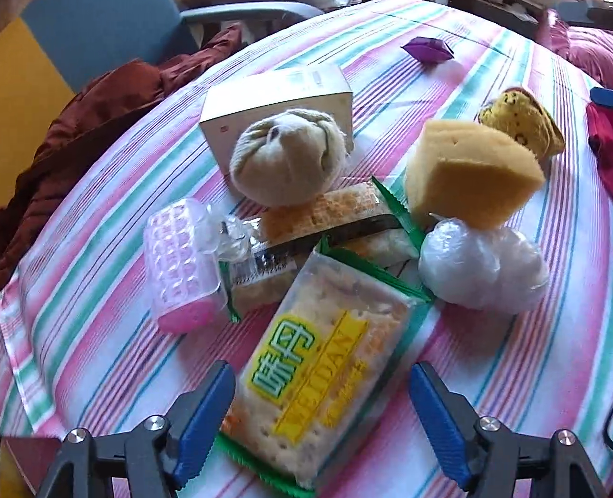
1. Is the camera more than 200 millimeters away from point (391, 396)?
no
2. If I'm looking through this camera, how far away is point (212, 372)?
9.7 centimeters
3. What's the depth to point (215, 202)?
19.5 centimeters
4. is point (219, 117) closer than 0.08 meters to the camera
no
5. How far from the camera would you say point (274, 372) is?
11.0 centimeters
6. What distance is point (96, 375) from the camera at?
14.3 centimeters
